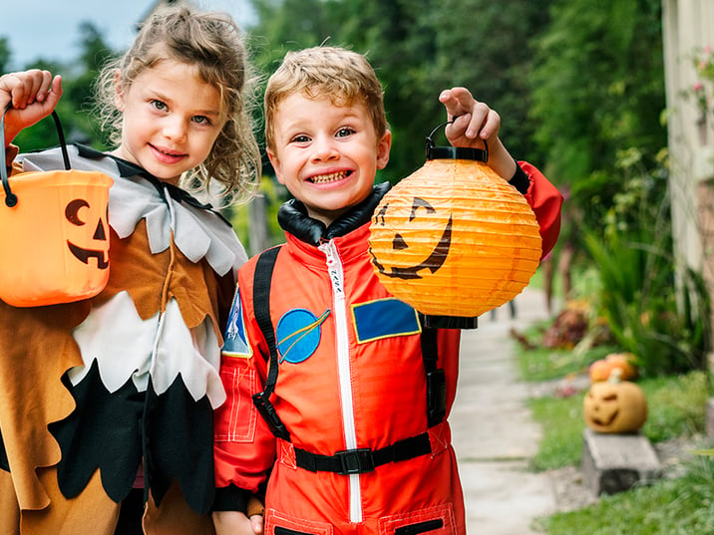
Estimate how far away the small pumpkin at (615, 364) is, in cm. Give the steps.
Edges: (588, 370), (636, 367)
Real span ≈ 33.7 cm
Span in the image = √((636 - 588)² + (370 - 367)²) = 48 px
Focal length ≈ 860 px
Distance from the camera = focal length × real span / span in the image = 860 × 33.7 / 48 = 603.8 cm
